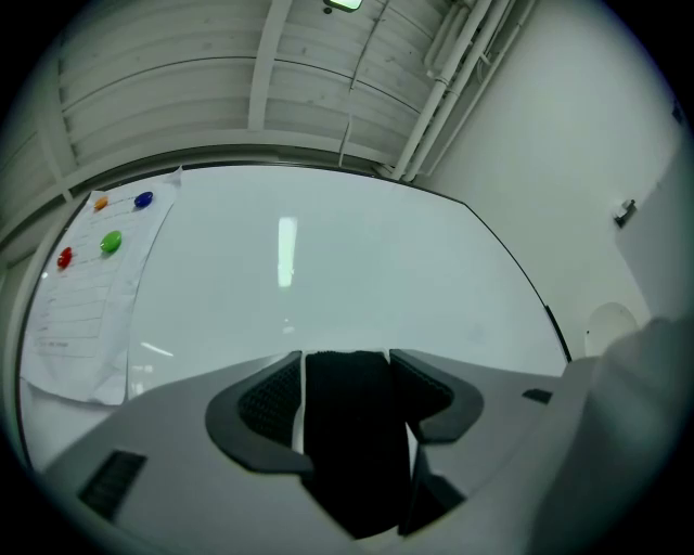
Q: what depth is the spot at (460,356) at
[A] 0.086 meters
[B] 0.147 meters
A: B
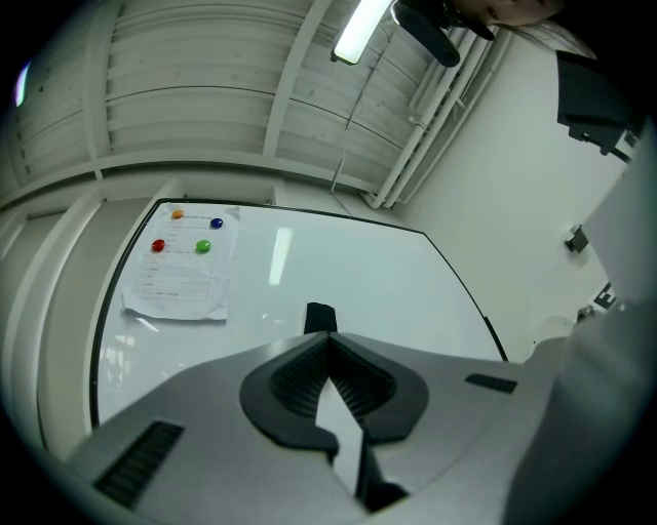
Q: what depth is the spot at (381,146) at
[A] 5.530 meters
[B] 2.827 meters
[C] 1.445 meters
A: C
